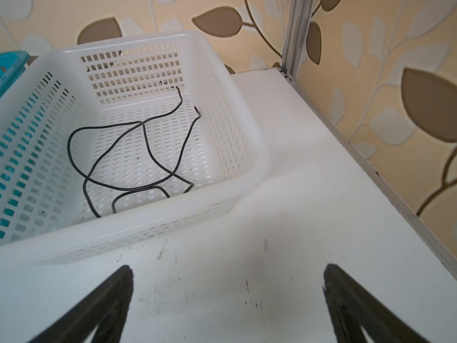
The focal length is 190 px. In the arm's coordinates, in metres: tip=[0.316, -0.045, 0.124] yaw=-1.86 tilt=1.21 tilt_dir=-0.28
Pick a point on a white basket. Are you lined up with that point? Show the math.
White basket: pixel (15, 185)
Spot straight below the gripper: (230, 313)
Error right in the picture ≈ -0.212 m
Error up in the picture ≈ 0.091 m
Picture right, in the arm's axes = (cos(yaw), sin(yaw)) = (cos(-1.86), sin(-1.86)) = (-0.285, -0.958)
Picture up, in the arm's axes = (-sin(yaw), cos(yaw)) = (0.958, -0.285)
Move = error right × picture right + error up × picture up = -0.212 × (-0.285, -0.958) + 0.091 × (0.958, -0.285) = (0.148, 0.177) m
Goal = tip + move = (0.316, -0.045) + (0.148, 0.177) = (0.464, 0.132) m
Distance to move = √(0.148² + 0.177²) = 0.231 m
Lined up (within 0.02 m)? 0.231 ≥ 0.02, so no
